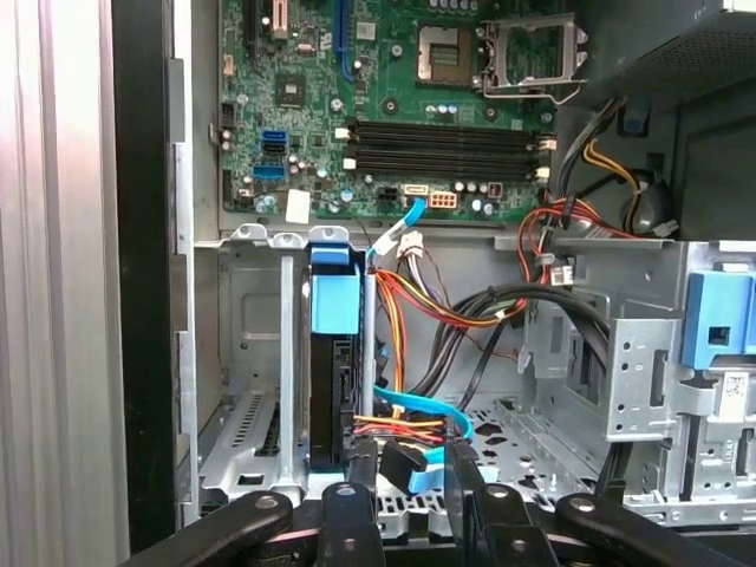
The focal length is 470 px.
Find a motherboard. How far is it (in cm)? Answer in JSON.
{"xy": [352, 106], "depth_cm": 34.5}
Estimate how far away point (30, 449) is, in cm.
36.5
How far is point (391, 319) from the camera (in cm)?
32.2
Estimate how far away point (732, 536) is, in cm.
23.0
